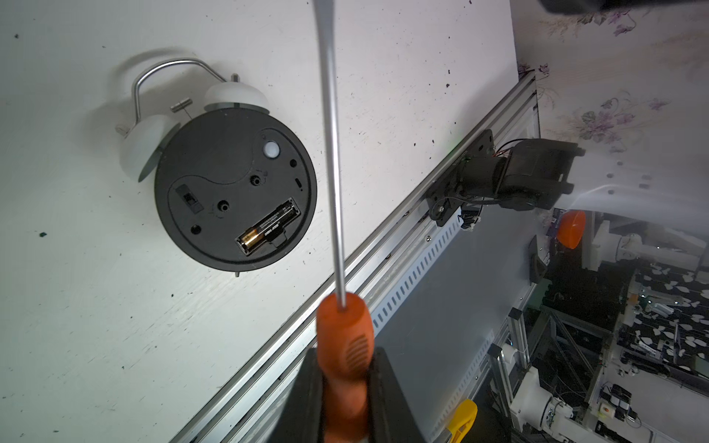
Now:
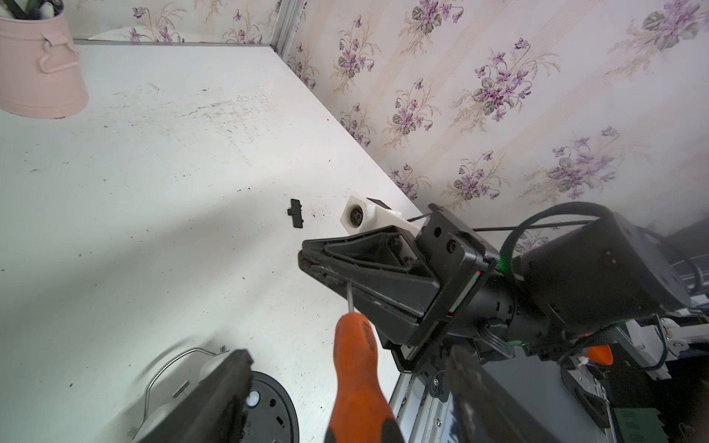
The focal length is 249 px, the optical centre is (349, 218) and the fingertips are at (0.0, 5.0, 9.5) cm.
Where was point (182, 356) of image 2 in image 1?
[180, 63]
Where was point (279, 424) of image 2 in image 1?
[297, 186]
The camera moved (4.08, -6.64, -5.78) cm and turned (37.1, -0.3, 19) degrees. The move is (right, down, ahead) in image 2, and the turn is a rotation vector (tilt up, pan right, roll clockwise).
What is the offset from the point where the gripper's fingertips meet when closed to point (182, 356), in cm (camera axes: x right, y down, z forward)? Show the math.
In image 1: (180, 63)
Lens distortion: small, but non-square pixels can throw off triangulation
Depth ≈ 27.1 cm
Right of the camera ≈ -18.2 cm
Down from the camera ≈ 14.1 cm
From the fingertips = (right, down, depth) - fingertips = (-18.2, 14.1, 27.1) - (0.0, 5.0, 9.5) = (-18.2, 9.1, 17.6) cm
Would the fingertips close on that exact spot? no
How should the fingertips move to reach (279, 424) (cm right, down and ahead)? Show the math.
In image 1: (297, 186)
Lens distortion: small, but non-square pixels can throw off triangulation
Depth ≈ 24.3 cm
Right of the camera ≈ -6.9 cm
Down from the camera ≈ 18.9 cm
From the fingertips = (right, down, depth) - fingertips = (-6.9, 18.9, 24.3) - (0.0, 5.0, 9.5) = (-6.9, 13.9, 14.8) cm
Would the fingertips close on that exact spot? no
